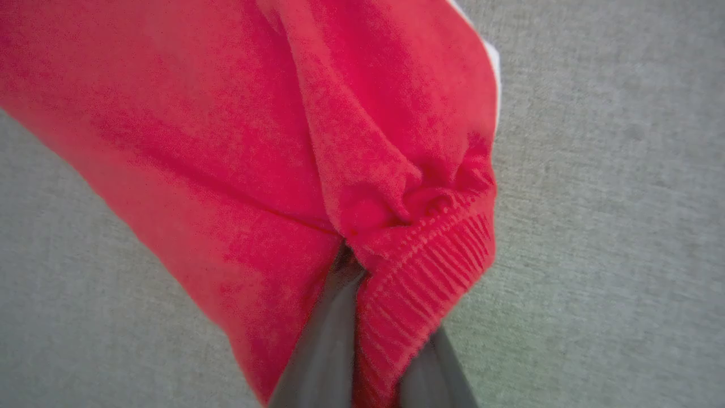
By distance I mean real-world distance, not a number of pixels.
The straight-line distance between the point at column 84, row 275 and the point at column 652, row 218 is two hundred twenty-two millimetres.
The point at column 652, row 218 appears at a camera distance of eighty-eight millimetres.
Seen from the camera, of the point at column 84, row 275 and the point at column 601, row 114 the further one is the point at column 84, row 275.
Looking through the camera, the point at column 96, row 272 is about one hundred eighteen millimetres away.
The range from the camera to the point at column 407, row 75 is eighty-five millimetres.
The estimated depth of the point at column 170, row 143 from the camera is one hundred four millimetres.
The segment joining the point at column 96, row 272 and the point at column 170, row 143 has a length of seventy-one millimetres.
